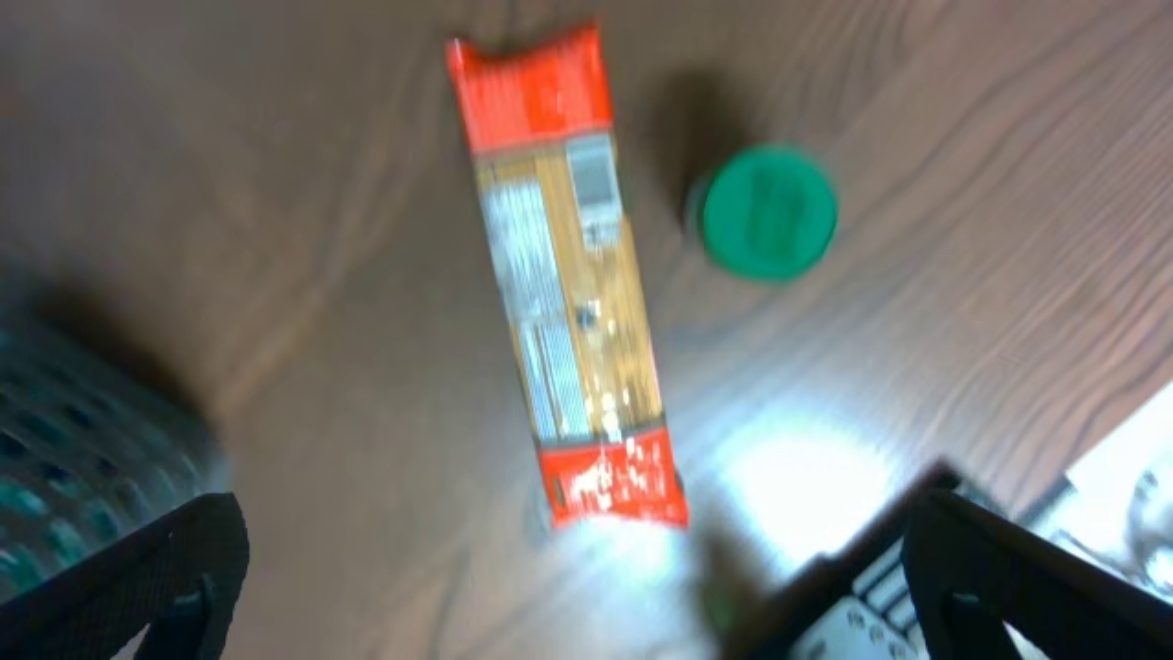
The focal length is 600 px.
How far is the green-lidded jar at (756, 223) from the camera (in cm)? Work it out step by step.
Physical span ≈ 6.7 cm
Endpoints: (710, 256), (825, 175)
Span in the image = sqrt((825 - 710)^2 + (256 - 175)^2) = 141 px
Distance from the camera = focal length * physical span / span in the image = 600 * 6.7 / 141 = 28.5 cm
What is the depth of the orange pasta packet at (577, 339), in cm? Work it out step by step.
Physical span ≈ 28.0 cm
Endpoints: (524, 54), (610, 514)
Span in the image = sqrt((610 - 524)^2 + (514 - 54)^2) = 468 px
Distance from the camera = focal length * physical span / span in the image = 600 * 28.0 / 468 = 35.9 cm
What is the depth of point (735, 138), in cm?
35.9
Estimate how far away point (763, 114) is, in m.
0.35
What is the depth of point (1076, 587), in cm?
6.4
